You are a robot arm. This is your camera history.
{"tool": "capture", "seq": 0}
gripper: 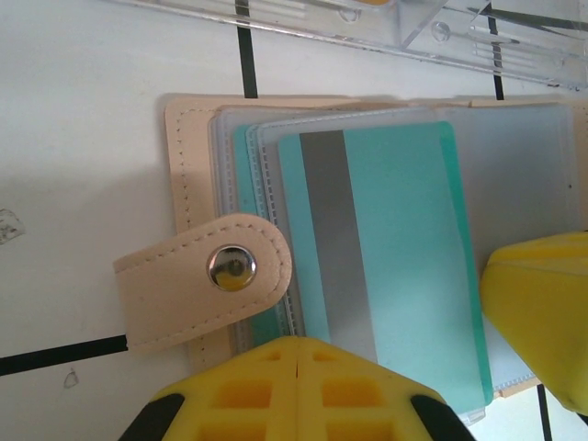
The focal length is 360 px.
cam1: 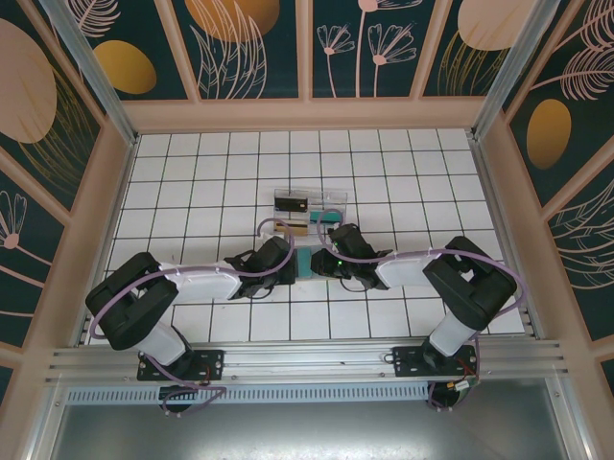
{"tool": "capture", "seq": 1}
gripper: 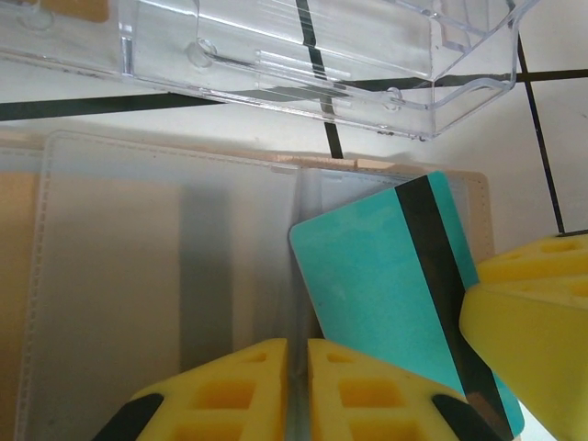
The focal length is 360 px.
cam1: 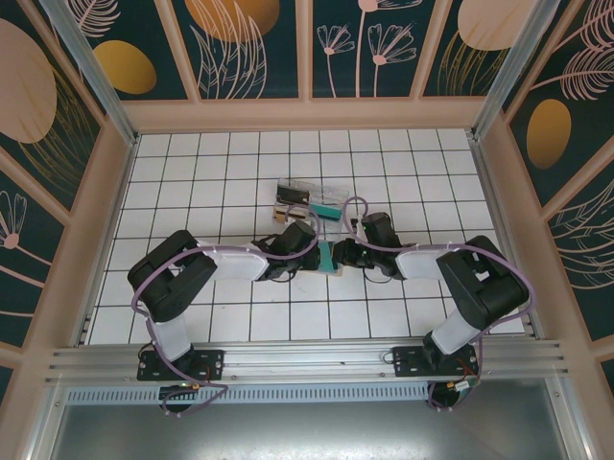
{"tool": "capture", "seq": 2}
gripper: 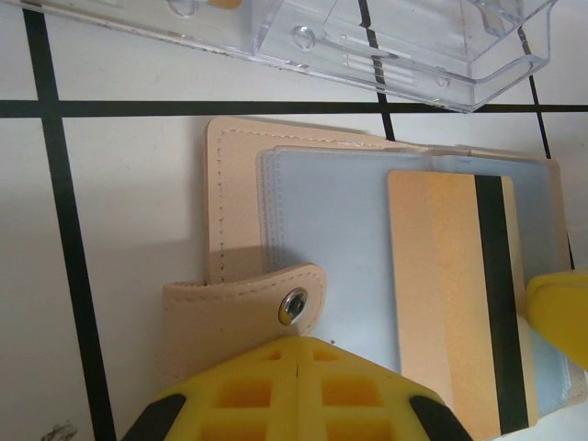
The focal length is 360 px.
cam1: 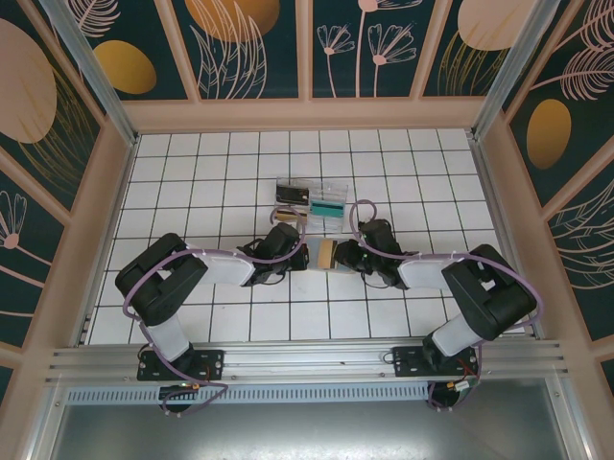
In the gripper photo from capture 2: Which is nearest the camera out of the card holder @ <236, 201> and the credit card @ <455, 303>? Between the card holder @ <236, 201> and the credit card @ <455, 303>, the one closer to the camera is the card holder.
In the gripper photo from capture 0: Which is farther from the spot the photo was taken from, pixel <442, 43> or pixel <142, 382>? Between pixel <442, 43> and pixel <142, 382>, the more distant from the lens is pixel <442, 43>.
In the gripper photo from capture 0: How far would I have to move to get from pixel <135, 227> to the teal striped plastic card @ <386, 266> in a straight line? The distance of pixel <135, 227> from the teal striped plastic card @ <386, 266> is about 67 millimetres.
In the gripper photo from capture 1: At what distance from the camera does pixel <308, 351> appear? The depth of pixel <308, 351> is 86 millimetres.
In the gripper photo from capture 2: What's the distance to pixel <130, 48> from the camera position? The z-distance from the camera to pixel <130, 48> is 90 millimetres.
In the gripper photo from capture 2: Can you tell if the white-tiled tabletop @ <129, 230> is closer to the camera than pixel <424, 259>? yes
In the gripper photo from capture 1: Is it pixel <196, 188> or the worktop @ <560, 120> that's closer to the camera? Of pixel <196, 188> and the worktop @ <560, 120>, nearest the camera position is pixel <196, 188>.
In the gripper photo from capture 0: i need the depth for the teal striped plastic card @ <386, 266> Seen from the camera, the teal striped plastic card @ <386, 266> lies at a depth of 101 millimetres.
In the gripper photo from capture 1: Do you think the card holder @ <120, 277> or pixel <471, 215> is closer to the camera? Looking at the card holder @ <120, 277> and pixel <471, 215>, the camera sits closer to the card holder @ <120, 277>.
